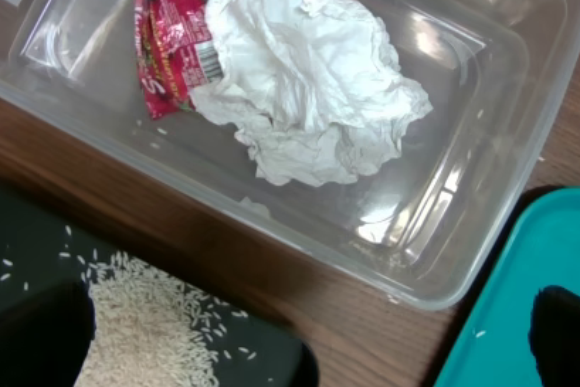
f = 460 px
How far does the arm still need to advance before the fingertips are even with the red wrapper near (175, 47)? approx. 222 mm
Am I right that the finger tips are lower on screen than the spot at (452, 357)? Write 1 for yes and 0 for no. 0
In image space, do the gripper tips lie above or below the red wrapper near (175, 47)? below
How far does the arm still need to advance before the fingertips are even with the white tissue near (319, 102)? approx. 198 mm
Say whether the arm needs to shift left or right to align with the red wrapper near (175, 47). left
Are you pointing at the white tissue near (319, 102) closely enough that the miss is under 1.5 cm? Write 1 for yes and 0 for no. 0
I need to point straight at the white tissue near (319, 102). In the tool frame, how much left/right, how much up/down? right: 4 mm and down: 32 mm
